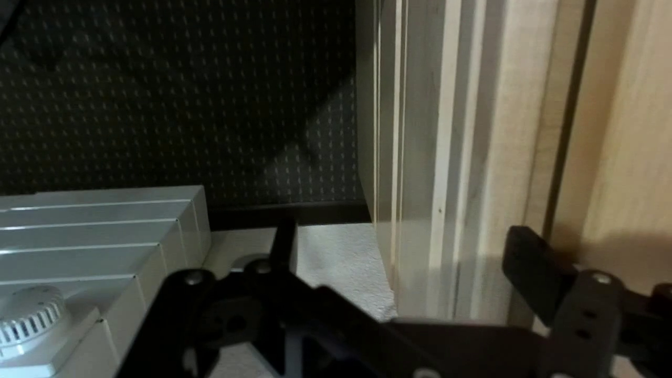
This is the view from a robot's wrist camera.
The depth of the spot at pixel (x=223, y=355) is 21 inches.
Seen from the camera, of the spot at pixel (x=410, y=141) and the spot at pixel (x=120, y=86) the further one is the spot at pixel (x=120, y=86).
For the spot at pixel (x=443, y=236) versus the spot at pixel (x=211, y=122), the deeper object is the spot at pixel (x=211, y=122).
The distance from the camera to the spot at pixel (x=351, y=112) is 33 inches.
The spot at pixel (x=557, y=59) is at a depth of 5 inches.
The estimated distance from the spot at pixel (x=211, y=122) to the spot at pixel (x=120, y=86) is 8 inches.
